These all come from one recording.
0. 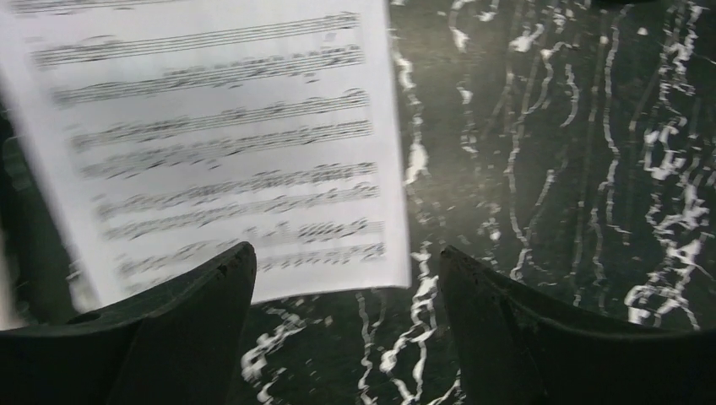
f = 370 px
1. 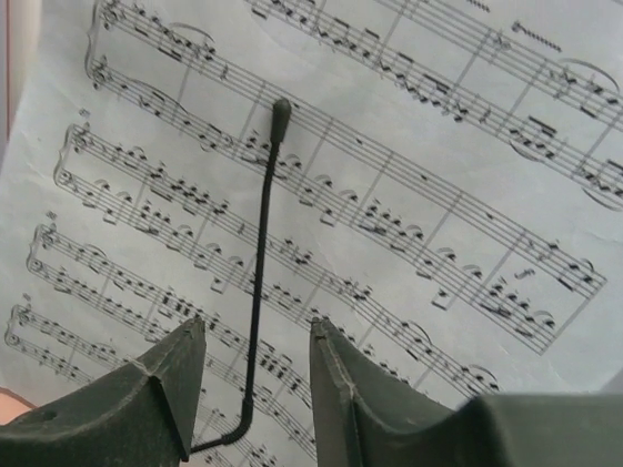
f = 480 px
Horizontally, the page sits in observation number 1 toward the right.
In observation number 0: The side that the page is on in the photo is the left.
